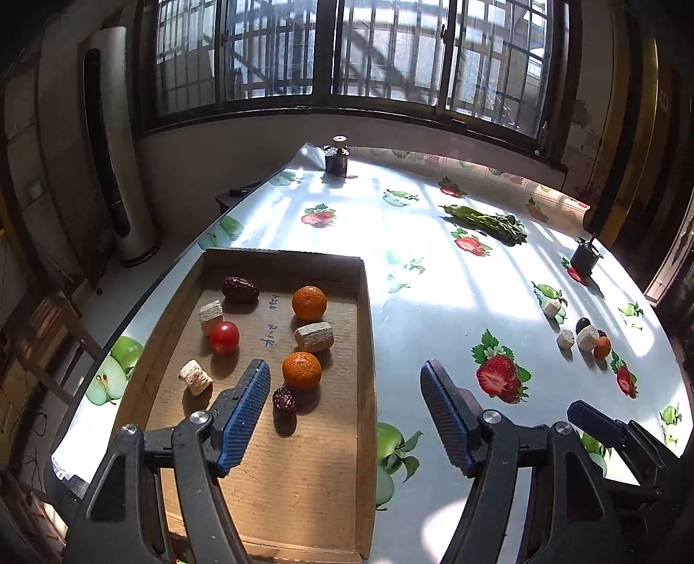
Taking x as the pixel column, increasing rightward, which object would argmin over x return: the tan crumbly puck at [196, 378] or the orange at [302, 371]?
The tan crumbly puck.
If crop_x is updated from the orange at [302, 371]'s center x to the tan crumbly puck's center x, does the crop move toward the right or left?
Left.
